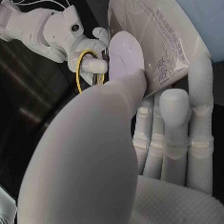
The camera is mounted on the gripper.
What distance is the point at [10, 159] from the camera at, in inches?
I'd say 36in.
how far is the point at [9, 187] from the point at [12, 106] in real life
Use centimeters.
It comes to 64cm.
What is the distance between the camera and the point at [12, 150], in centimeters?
Estimated at 91cm.
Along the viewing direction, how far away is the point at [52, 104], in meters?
Somewhere near 1.02m.
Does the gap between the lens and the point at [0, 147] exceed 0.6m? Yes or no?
yes
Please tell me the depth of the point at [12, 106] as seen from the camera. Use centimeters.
I'd estimate 85cm.
